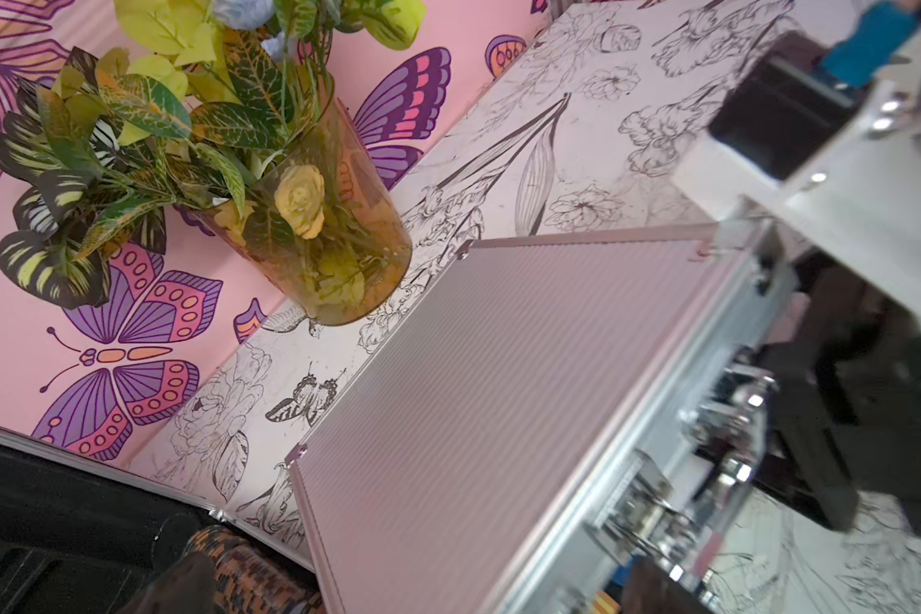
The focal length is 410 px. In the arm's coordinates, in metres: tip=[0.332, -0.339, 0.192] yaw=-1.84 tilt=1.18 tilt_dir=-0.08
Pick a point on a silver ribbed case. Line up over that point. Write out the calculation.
Silver ribbed case: at (486, 398)
Spot straight below the gripper: (485, 608)
Gap right in the picture ≈ 0.004 m
Gap up in the picture ≈ 0.081 m
Picture right, in the arm's axes = (cos(yaw), sin(yaw)) = (cos(-1.84), sin(-1.84)) = (-0.266, -0.964)
Picture up, in the arm's axes = (-sin(yaw), cos(yaw)) = (0.964, -0.266)
Move = gap right × picture right + gap up × picture up = 0.004 × (-0.266, -0.964) + 0.081 × (0.964, -0.266) = (0.077, -0.025) m
Target = tip + move = (0.332, -0.339) + (0.077, -0.025) = (0.409, -0.364) m
Length of the move = √(0.077² + (-0.025)²) = 0.081 m
Already lined up (within 0.02 m)? 0.081 ≥ 0.02, so no
